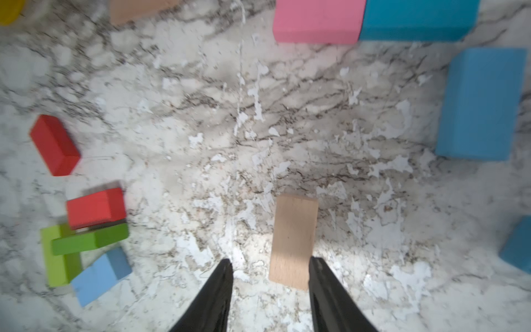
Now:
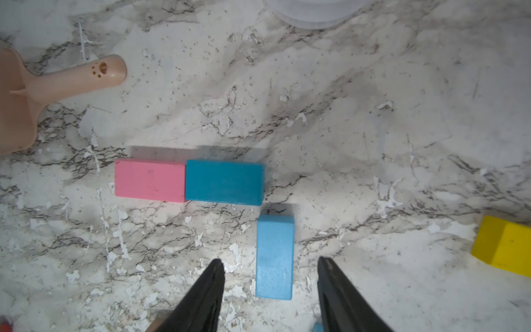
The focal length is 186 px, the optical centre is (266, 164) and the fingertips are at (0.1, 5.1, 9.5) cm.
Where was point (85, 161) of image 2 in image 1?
[231, 12]
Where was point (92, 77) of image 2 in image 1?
out of view
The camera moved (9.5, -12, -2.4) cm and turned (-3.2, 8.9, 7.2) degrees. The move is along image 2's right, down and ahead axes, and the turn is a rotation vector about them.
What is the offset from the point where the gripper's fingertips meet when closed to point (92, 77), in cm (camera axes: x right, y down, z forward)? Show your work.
Same point in image 1: out of view, so can't triangulate
Estimated depth ≈ 15.2 cm
Right of the camera ≈ -14.3 cm
Down from the camera ≈ -6.7 cm
Offset = (right, down, depth) - fingertips = (-14.3, -6.7, 15.2) - (0.1, 5.1, 9.5) = (-14.4, -11.8, 5.7) cm
Between the fingers? no
